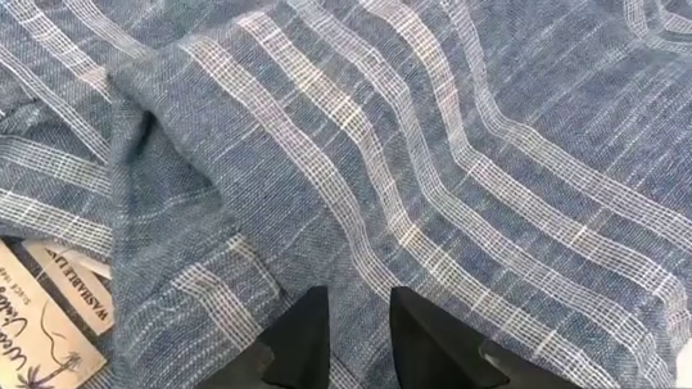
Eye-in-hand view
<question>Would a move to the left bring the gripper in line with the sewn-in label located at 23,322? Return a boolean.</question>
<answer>true</answer>
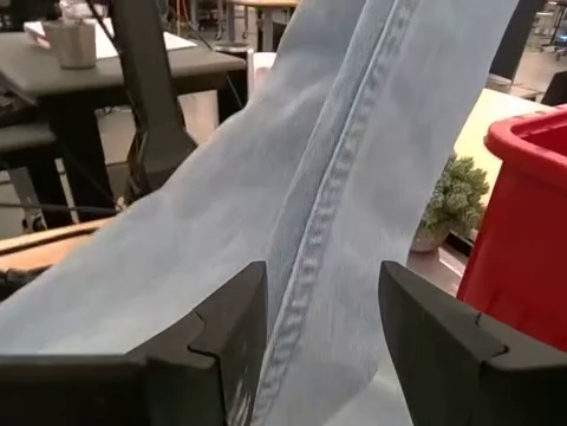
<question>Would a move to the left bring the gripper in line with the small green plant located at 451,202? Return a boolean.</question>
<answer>false</answer>
